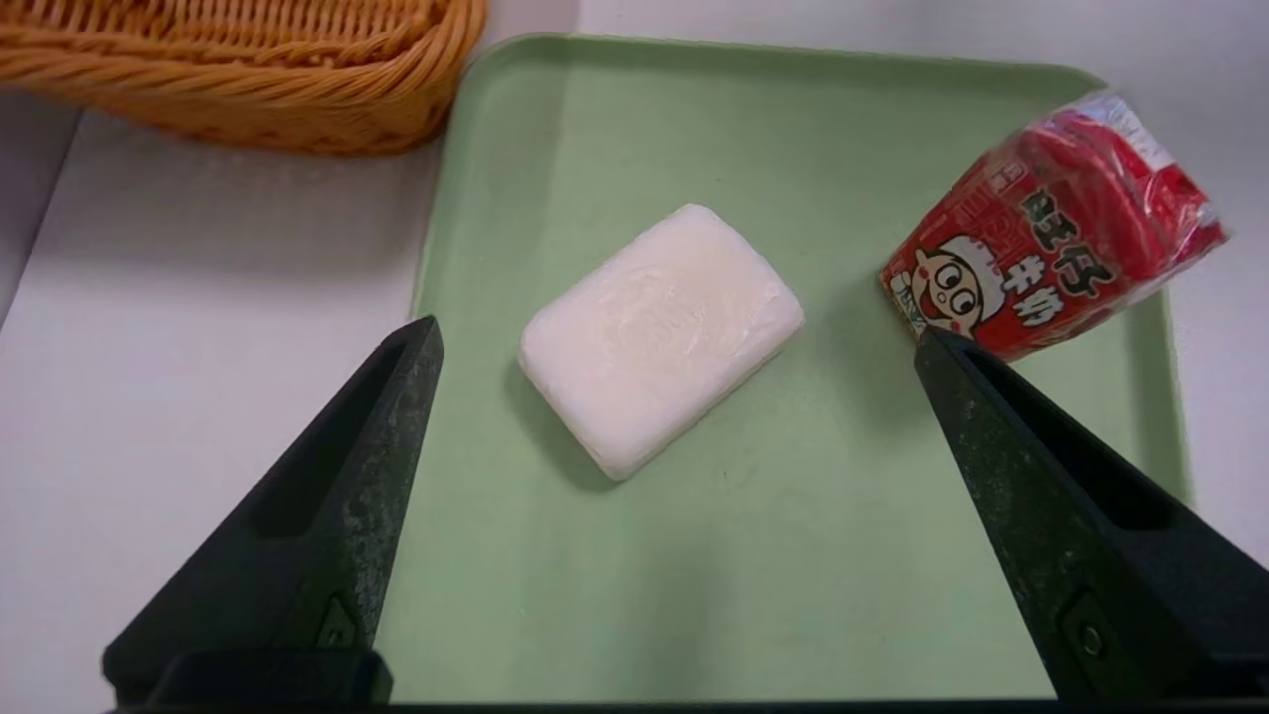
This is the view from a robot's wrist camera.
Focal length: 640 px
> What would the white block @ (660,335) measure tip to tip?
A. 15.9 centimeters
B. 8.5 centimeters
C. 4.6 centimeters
B. 8.5 centimeters
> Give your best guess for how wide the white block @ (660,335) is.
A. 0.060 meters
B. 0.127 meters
A. 0.060 meters
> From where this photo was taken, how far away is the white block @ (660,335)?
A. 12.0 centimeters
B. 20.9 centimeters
B. 20.9 centimeters
